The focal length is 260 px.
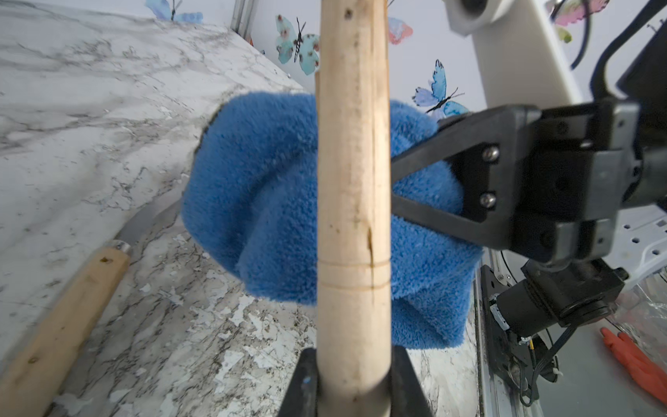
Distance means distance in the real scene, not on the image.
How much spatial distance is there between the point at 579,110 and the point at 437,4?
0.54m

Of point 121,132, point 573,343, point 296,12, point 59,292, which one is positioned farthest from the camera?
point 296,12

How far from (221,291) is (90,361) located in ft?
0.27

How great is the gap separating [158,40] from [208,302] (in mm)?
434

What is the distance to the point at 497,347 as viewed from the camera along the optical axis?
1.097 ft

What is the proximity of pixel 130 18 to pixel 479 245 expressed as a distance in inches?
23.34

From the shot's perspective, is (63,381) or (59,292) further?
(59,292)

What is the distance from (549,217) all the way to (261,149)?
0.12 metres

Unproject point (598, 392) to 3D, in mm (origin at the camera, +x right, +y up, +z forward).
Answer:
(420, -273, 396)

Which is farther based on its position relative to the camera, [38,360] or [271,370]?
[271,370]

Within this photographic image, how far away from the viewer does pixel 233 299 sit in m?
0.23

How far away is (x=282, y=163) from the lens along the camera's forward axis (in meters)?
0.11

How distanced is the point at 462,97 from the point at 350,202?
60.2 cm

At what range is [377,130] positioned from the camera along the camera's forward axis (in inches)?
2.85

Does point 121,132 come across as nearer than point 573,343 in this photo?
Yes

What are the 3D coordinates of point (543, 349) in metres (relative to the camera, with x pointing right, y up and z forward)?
(0.296, -0.186, 0.357)

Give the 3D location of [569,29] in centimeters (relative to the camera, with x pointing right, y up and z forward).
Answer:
(41.3, 29.3, 44.5)

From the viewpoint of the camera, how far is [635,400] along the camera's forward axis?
1.438 feet

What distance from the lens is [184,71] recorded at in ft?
1.36

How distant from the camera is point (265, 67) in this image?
581 mm

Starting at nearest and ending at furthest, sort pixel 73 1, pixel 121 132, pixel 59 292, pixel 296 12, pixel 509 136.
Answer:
pixel 509 136 → pixel 59 292 → pixel 121 132 → pixel 73 1 → pixel 296 12

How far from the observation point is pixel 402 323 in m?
0.15

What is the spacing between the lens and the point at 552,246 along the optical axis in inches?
4.09
